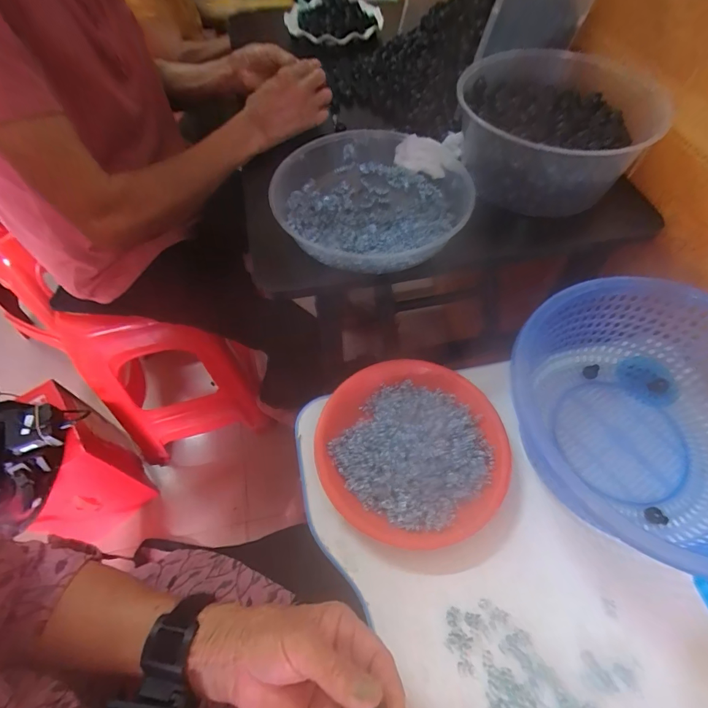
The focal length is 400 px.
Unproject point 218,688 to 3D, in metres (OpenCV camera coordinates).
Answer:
(-0.097, 0.239, 0.287)

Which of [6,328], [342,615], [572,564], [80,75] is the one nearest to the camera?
[342,615]

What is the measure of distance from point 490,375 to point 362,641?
0.305 meters

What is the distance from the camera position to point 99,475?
2.719ft

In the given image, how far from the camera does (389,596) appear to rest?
0.359 meters

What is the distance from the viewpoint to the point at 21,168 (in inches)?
16.44

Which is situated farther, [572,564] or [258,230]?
[258,230]

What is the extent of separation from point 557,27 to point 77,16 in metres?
0.583

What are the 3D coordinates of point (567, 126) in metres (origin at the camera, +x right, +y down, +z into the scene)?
(0.251, -0.268, 0.472)

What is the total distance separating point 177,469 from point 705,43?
1.232 meters

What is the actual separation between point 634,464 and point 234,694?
1.394ft

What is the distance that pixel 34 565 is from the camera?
332 mm

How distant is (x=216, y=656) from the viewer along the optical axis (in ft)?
0.945

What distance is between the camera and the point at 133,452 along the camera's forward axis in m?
1.031

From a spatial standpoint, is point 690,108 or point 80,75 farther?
point 80,75

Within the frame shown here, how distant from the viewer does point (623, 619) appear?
13.75 inches

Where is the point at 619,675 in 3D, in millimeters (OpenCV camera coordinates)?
(218, 263, 329)

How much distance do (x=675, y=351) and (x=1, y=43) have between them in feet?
2.470

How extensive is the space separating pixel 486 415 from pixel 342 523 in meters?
0.191

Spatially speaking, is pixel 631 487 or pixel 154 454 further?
pixel 154 454

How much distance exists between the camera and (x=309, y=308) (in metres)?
0.697

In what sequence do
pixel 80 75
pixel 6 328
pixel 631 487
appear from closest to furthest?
pixel 631 487, pixel 80 75, pixel 6 328

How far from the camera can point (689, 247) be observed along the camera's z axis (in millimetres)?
479
